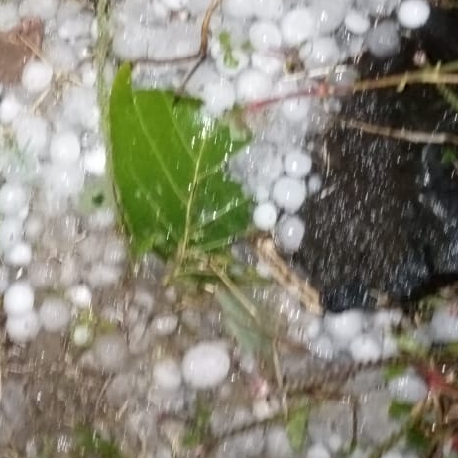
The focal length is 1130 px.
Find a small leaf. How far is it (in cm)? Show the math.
Position in the image: (172, 172)
Endpoints: (125, 64), (208, 249)
Apparent size = √((208 − 125)² + (249 − 64)²) = 203 px
Actual size ≈ 7.4 cm
Distance from the camera = focal length × actual size / apparent size = 1130 × 7.4 / 203 = 41.2 cm
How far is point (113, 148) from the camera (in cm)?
41.9
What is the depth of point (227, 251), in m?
0.43
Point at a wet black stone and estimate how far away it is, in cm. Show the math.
Position in the image: (396, 210)
Endpoints: (392, 301), (400, 93)
Apparent size = √((400 − 392)² + (301 − 93)²) = 208 px
Actual size ≈ 7.8 cm
Distance from the camera = focal length × actual size / apparent size = 1130 × 7.8 / 208 = 42.4 cm
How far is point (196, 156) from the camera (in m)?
0.42
